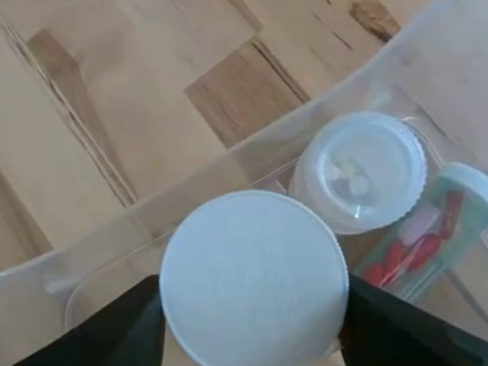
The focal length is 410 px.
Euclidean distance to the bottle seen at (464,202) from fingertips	9cm.
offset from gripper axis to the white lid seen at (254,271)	Left by 0cm and up by 1cm.
